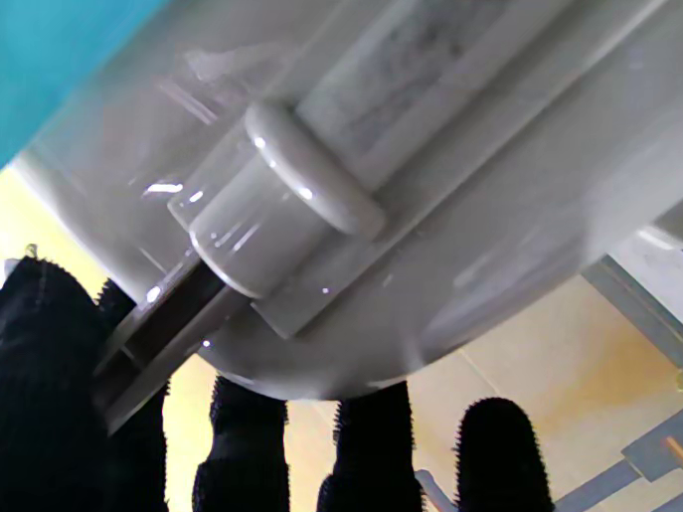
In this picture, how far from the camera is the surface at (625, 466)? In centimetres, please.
approximately 34.3 cm
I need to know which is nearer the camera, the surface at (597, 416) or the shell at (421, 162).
the shell at (421, 162)
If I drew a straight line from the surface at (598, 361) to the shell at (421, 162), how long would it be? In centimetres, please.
approximately 32.2 cm
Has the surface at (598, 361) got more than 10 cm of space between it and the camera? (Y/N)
Y
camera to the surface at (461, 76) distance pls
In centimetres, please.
approximately 7.0 cm
